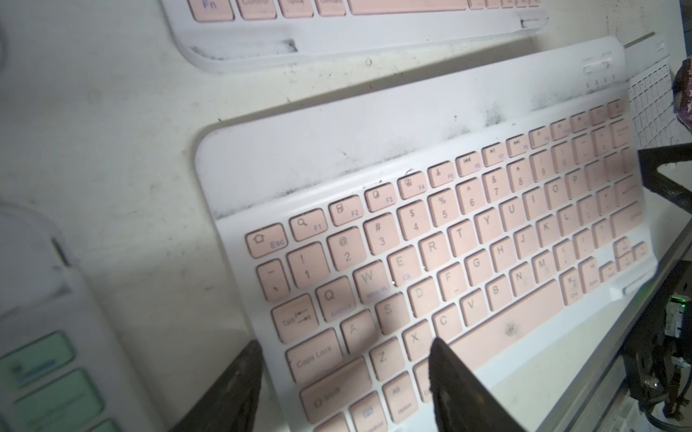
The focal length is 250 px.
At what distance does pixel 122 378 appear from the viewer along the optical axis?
0.243 feet

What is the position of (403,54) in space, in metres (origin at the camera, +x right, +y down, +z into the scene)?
(0.029, -0.077, 0.124)

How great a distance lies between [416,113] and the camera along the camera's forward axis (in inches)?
4.34

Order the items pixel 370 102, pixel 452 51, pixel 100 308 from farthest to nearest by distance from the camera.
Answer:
1. pixel 452 51
2. pixel 370 102
3. pixel 100 308

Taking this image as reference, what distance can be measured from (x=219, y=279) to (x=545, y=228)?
6.21 inches

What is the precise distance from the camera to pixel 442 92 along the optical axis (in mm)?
115

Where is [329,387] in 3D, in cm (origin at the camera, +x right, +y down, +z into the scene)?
(-0.6, 6.1, 9.4)

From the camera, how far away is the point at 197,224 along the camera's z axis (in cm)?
8.4

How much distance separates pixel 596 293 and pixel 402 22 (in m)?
0.185

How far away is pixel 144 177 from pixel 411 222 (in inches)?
3.89

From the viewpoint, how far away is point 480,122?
12.0 centimetres

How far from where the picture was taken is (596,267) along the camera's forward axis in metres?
0.148

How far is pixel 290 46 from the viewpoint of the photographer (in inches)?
3.80

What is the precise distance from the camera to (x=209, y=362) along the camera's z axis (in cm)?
8.5

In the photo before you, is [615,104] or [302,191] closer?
[302,191]

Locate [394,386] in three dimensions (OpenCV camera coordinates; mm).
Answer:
(20, 65, 101)

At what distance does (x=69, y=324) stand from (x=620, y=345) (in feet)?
1.240

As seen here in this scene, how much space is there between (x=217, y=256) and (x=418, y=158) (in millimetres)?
89

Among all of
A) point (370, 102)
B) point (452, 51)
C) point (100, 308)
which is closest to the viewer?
point (100, 308)

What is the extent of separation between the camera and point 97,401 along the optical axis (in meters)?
0.071

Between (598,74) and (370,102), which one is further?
(598,74)

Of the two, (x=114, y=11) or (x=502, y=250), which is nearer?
(x=114, y=11)
